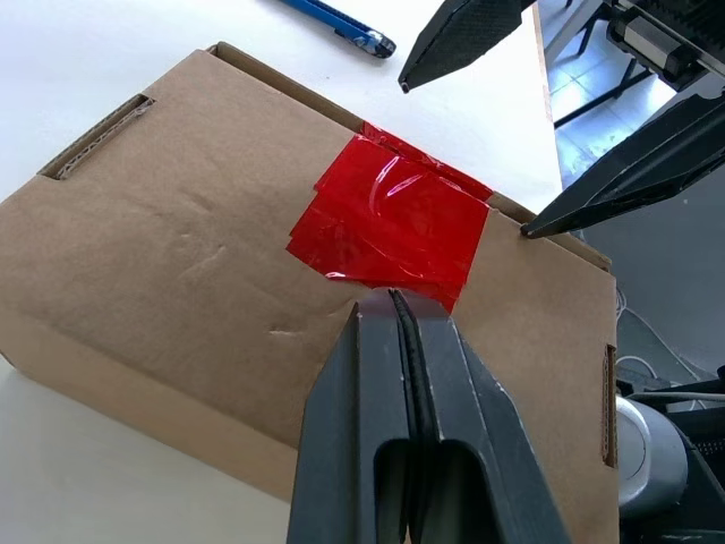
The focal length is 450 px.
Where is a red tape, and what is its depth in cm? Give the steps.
Pixel: (393, 218)
Endpoints: (316, 184), (470, 264)
Size in the image = √((470 − 316)² + (264 − 184)²) = 174 px
Actual size ≈ 4.8 cm
Distance from the camera = focal length × actual size / size in the image = 450 × 4.8 / 174 = 12.4 cm
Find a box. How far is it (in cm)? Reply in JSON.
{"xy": [156, 303], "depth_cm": 9.0}
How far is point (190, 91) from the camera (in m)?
0.128
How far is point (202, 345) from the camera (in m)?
0.089
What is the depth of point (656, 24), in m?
0.129
